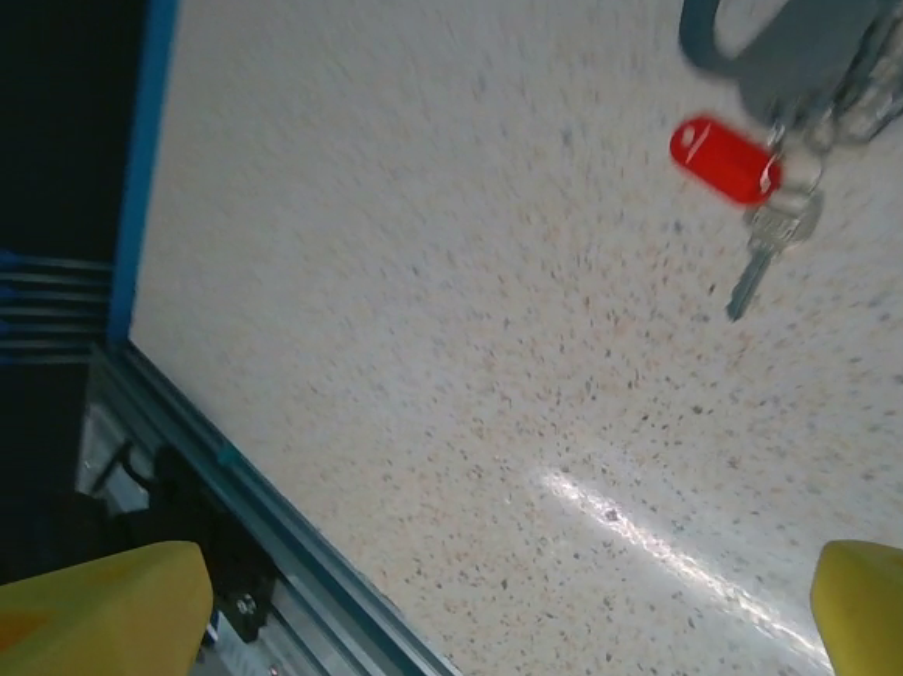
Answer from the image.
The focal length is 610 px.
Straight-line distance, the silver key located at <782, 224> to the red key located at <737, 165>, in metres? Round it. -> About 0.03 metres.
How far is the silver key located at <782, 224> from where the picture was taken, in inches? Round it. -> About 9 inches.
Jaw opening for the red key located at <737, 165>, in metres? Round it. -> About 0.02 metres.
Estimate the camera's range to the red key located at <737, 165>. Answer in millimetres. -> About 227 millimetres.
